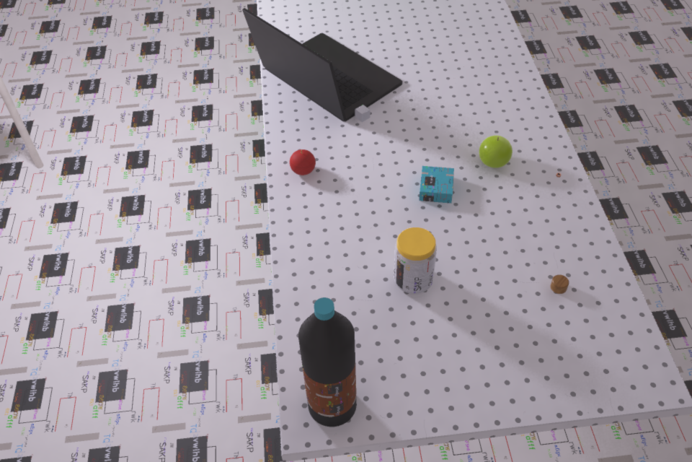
(1) depth from camera for the box at (436, 184)
Measure in cm. Round it. Write numbers in words.
Solution: One hundred fifty-nine centimetres
(2) Checking: how far is the bottle at (329, 364) from my camera right now, in cm? Round it. Write numbers in words.
Solution: One hundred nine centimetres
(3) how much behind pixel (342, 343) is the laptop at (318, 71)
Measure in cm. Round it. Write numbers in words.
Solution: Sixty centimetres
(4) Find the depth of the cube at (362, 113). Measure in cm. Round it. Write numbers in words.
Solution: One hundred seventy-six centimetres
(5) What is the true 3D distance from the bottle at (329, 364) to pixel (342, 343), in cm? Round it. Write numbers in words.
Solution: Four centimetres
(6) Estimate the camera's range to pixel (159, 150). Measure in cm. Round it. Write numbers in words.
Solution: Two hundred eighty-two centimetres
